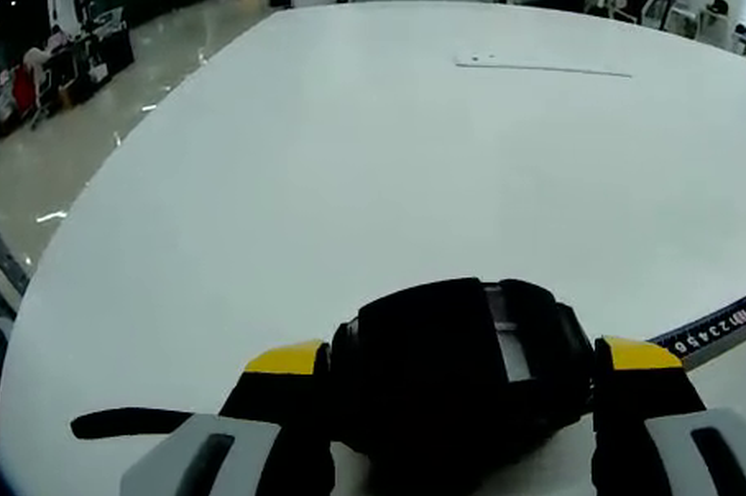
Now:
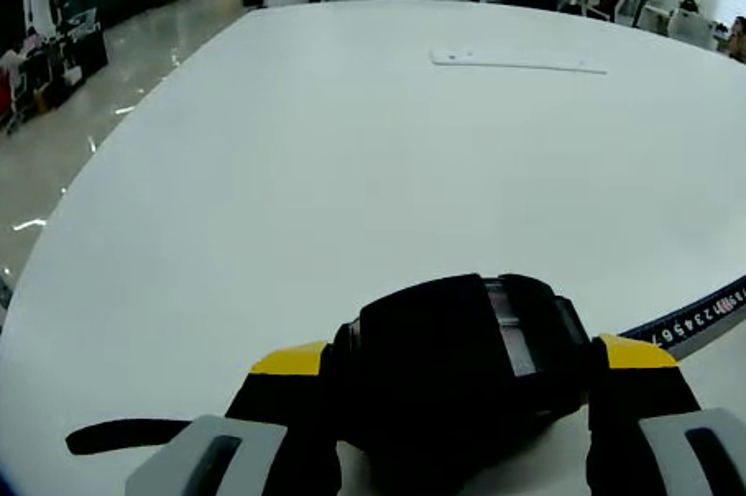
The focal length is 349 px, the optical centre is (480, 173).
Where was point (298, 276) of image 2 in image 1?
[307, 275]
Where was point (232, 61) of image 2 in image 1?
[254, 61]
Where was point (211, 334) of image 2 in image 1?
[218, 327]
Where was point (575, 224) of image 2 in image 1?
[590, 230]
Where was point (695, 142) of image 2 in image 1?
[718, 147]
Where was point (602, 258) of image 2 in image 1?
[615, 266]
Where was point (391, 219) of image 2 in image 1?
[403, 220]
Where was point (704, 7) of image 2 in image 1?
[731, 9]
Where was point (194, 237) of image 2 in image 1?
[208, 233]
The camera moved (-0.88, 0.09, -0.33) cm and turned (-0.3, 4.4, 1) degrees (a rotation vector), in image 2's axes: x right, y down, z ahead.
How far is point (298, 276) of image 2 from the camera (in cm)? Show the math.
Same point in image 1: (307, 275)
Lens distortion: too large to triangulate
Depth by eye ≈ 17.3 cm
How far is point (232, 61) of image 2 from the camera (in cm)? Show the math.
Same point in image 1: (254, 61)
Lens distortion: too large to triangulate
Depth by eye ≈ 43.3 cm
